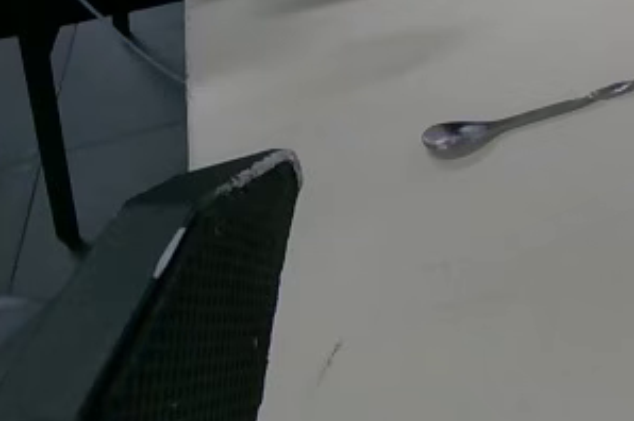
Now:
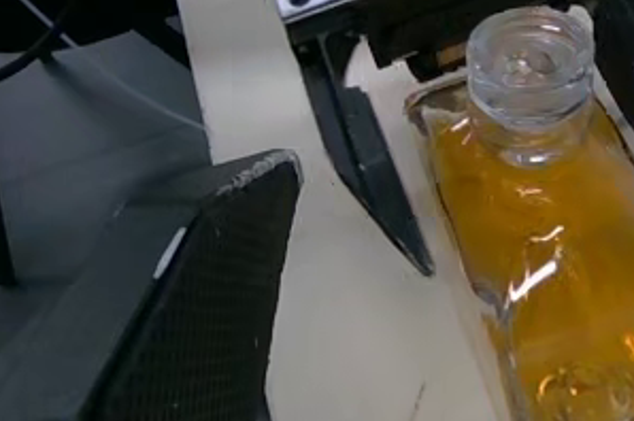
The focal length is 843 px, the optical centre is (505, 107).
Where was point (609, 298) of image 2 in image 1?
moved
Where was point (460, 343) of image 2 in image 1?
[381, 308]
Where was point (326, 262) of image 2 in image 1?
hidden
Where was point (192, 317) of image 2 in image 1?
on the gripper
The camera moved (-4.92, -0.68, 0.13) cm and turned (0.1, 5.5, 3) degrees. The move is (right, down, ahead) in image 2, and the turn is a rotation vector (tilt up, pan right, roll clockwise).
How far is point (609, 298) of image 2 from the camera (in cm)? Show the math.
Same point in image 1: it moved, so can't triangulate
Depth ≈ 19.3 cm
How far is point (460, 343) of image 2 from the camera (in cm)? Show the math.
Same point in image 1: (381, 308)
Lens distortion: small
Without the rotation = (381, 308) rotated by (-0.1, -5.5, -3) degrees = (308, 322)
Parallax in x = 308 - 460 = -152 px
Pixels from centre = 308 - 505 = -197 px
Depth = (focal length * move right - pixels from centre * move ahead) / parallax = (843 * (-4.92) - (-197) * 0.13) / (-152) = (-4147.56 - (-25.61)) / (-152) = -4121.95 / (-152) = 27.1 cm
